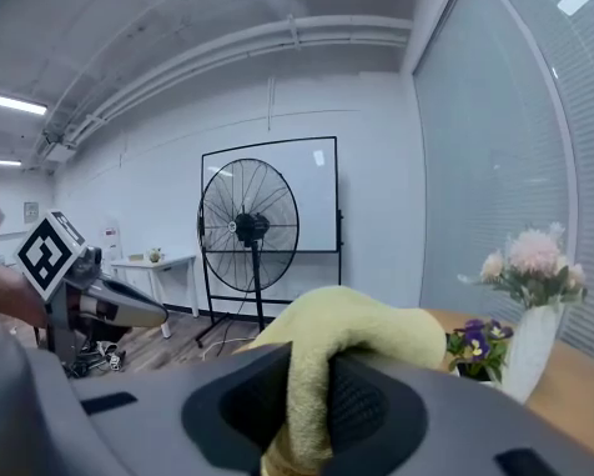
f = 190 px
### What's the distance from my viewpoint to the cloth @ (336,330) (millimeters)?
Approximately 83 mm

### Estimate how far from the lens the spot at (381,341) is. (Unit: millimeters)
Approximately 79 mm

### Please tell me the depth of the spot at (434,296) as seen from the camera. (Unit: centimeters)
Approximately 108.4 cm

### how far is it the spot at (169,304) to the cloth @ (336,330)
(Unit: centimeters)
Approximately 276.4 cm

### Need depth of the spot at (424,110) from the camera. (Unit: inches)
Approximately 46.6 in

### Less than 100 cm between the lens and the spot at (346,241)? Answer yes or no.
No

